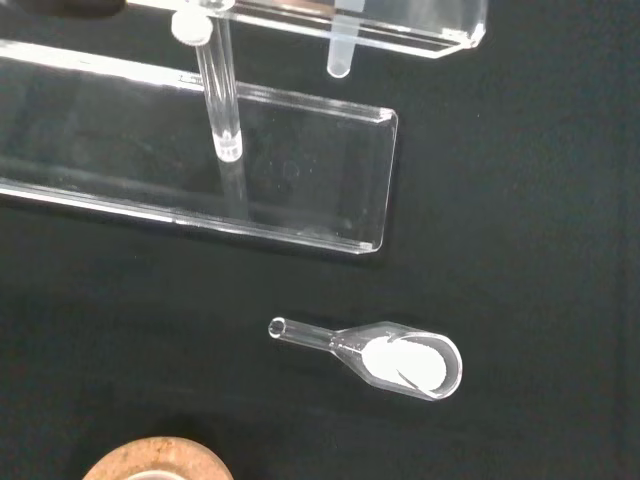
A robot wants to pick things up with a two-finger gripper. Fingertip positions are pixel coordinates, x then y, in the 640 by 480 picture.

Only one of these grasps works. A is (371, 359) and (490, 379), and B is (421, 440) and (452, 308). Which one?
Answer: B

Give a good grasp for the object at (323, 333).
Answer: [[417, 411], [437, 327]]

